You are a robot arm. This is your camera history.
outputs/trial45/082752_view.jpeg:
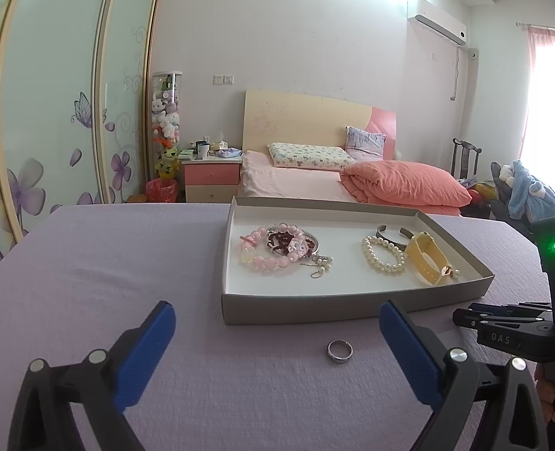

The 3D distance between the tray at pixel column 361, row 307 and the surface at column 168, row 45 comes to 93.5in.
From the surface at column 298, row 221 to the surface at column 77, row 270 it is 12.2in.
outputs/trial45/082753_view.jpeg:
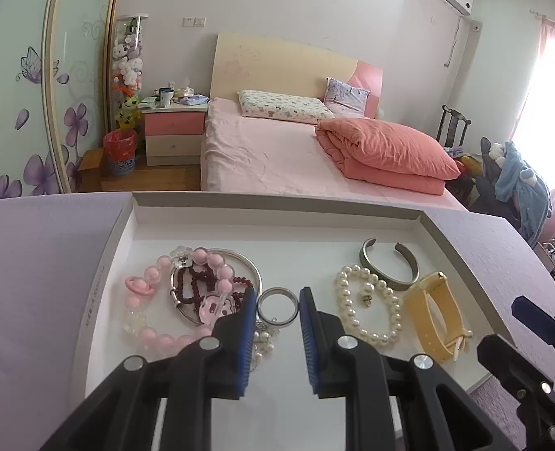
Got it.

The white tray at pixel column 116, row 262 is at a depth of 6.2in.
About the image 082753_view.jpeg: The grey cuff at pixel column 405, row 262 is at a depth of 9.5in.
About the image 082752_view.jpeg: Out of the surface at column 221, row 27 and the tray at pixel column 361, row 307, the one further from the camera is the surface at column 221, row 27.
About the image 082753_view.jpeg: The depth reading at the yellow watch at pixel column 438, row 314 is 7.7in.
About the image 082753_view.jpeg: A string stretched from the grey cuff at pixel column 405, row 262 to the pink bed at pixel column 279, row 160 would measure 36.3in.
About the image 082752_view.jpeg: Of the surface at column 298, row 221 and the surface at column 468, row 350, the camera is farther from the surface at column 298, row 221.
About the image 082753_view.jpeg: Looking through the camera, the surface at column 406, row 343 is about 6.5in away.
